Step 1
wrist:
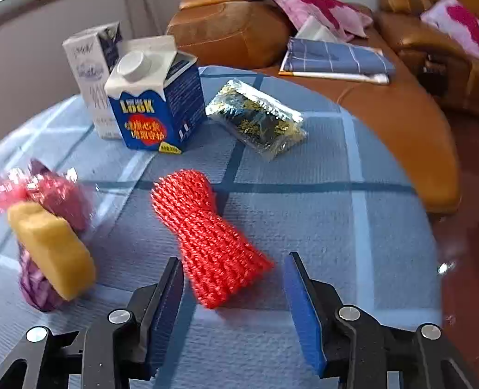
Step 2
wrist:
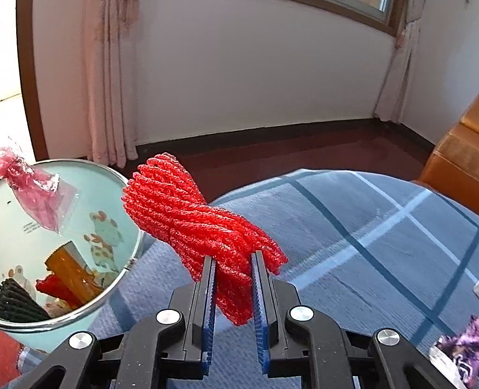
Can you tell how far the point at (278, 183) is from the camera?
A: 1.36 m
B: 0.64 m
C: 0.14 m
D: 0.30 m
D
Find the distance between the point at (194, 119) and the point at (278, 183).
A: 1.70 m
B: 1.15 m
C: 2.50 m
B
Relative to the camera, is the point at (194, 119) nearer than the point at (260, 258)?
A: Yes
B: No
B
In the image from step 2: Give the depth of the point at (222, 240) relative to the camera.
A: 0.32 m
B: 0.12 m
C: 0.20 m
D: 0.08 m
B
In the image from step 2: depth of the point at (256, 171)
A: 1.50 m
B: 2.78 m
A
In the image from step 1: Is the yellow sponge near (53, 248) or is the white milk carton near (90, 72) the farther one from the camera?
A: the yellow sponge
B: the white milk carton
B
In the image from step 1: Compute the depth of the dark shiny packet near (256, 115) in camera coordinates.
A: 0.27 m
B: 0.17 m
A
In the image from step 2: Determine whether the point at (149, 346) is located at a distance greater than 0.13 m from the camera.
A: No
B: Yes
A
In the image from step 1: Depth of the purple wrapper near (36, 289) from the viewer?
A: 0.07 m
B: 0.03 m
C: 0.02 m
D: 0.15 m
D
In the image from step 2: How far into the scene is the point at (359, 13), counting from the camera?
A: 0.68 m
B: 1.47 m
B
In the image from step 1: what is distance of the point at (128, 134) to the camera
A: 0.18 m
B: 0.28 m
B
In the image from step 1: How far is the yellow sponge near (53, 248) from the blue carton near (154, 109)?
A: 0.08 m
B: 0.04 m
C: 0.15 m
C
